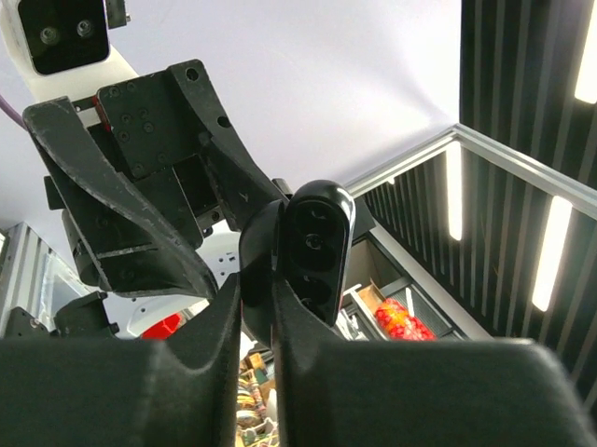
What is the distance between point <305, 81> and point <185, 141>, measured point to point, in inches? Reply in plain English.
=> In the real scene, point <305, 81> and point <185, 141> are separated by 23.4in, point to point.
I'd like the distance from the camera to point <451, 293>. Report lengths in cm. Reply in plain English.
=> Relative to the camera, point <451, 293> sits at a depth of 449.1cm.
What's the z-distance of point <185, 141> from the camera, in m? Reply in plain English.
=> The depth of point <185, 141> is 0.225m.
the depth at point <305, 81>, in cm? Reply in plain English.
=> Point <305, 81> has a depth from the camera of 77.1cm.
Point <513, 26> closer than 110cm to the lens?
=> no
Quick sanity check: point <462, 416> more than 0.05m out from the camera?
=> no
